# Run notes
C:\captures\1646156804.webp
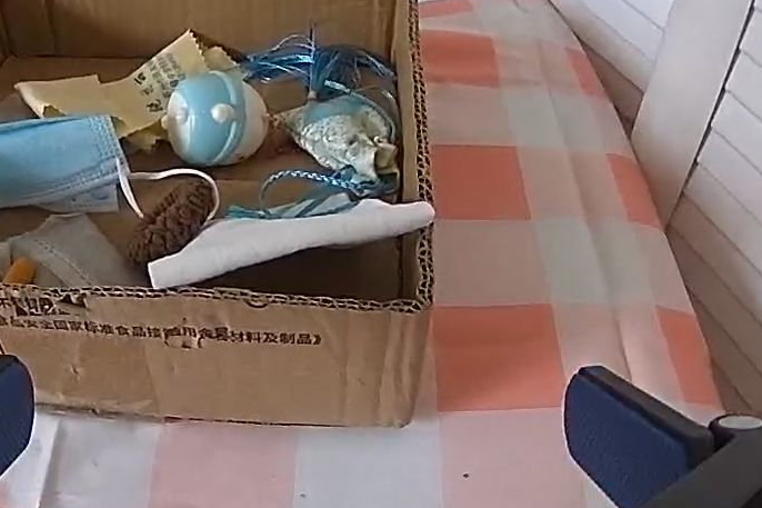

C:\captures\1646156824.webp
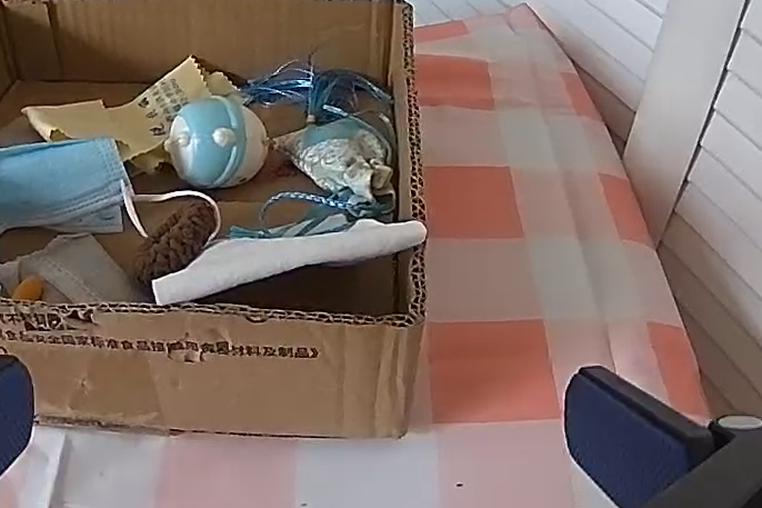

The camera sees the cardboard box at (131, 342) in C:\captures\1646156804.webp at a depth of 28 cm.
